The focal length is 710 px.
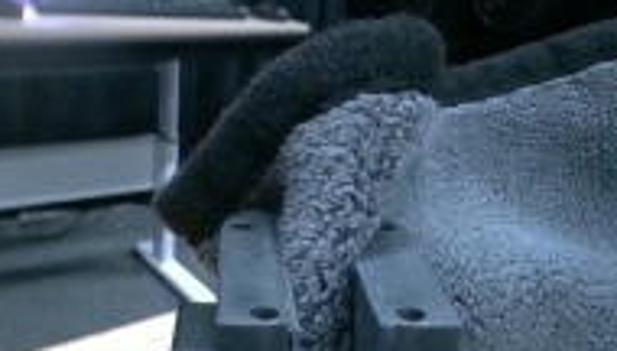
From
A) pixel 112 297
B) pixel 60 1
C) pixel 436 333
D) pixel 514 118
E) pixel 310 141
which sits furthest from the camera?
pixel 112 297

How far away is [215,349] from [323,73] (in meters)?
0.045

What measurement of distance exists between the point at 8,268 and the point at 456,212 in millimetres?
1911

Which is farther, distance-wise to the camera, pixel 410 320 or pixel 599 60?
pixel 599 60

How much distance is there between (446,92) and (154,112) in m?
2.096

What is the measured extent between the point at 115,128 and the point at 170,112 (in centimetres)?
39.2

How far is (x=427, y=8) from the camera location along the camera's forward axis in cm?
154.0

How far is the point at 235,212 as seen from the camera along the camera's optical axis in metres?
0.112

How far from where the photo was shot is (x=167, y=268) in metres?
1.904

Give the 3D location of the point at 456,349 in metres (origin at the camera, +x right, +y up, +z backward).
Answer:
(0.016, -0.019, -0.079)

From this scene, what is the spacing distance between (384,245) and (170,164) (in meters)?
1.769

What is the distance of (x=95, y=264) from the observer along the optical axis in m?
1.918

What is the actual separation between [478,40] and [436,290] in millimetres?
1611

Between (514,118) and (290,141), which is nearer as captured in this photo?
(290,141)

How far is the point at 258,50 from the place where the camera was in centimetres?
143.5

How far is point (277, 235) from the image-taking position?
0.323 ft

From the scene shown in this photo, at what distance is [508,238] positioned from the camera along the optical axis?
0.144 meters

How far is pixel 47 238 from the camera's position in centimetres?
201.8

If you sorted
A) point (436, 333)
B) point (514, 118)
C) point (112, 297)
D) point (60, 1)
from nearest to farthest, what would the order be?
point (436, 333) < point (514, 118) < point (60, 1) < point (112, 297)

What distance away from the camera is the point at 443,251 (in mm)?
134

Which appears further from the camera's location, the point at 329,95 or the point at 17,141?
the point at 17,141

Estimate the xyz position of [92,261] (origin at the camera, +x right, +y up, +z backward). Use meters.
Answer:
(-0.613, -0.243, -1.928)

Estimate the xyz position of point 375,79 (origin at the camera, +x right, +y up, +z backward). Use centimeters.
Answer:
(1.0, 1.4, -10.8)
